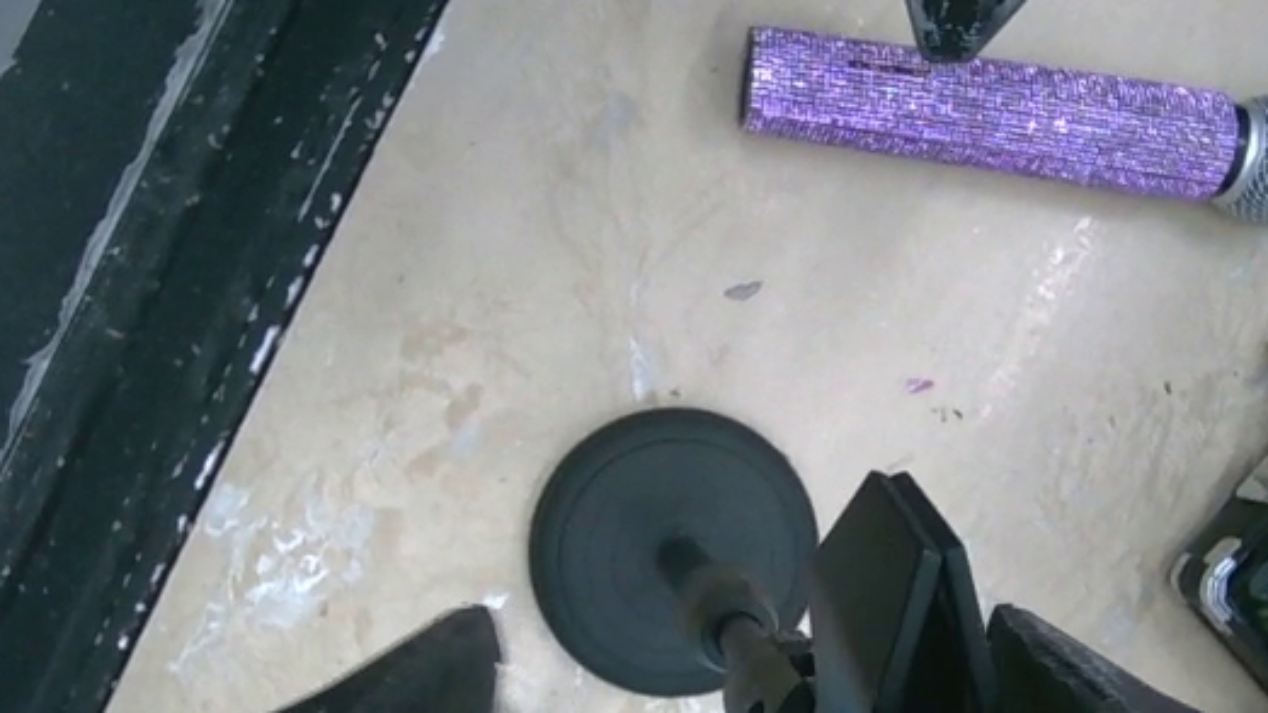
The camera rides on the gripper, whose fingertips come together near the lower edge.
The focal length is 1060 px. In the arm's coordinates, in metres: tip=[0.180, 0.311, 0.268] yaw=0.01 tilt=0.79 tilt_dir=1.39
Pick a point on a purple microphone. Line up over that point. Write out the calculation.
Purple microphone: at (1089, 129)
Where the gripper would land: (611, 544)
Offset right in the image ≈ 0.170 m
Offset up in the image ≈ 0.151 m
Image right, in the arm's axes = (cos(yaw), sin(yaw)) = (cos(0.01), sin(0.01)) = (1.000, 0.010)
Image up, in the arm's axes = (-sin(yaw), cos(yaw)) = (-0.010, 1.000)
Move = offset right × image right + offset up × image up = 0.170 × (1.000, 0.010) + 0.151 × (-0.010, 1.000) = (0.168, 0.153) m
New position = tip + move = (0.180, 0.311) + (0.168, 0.153) = (0.348, 0.464) m
Distance to move = √(0.168² + 0.153²) = 0.227 m
Lined up already (within 0.02 m)? 0.227 ≥ 0.02, so no
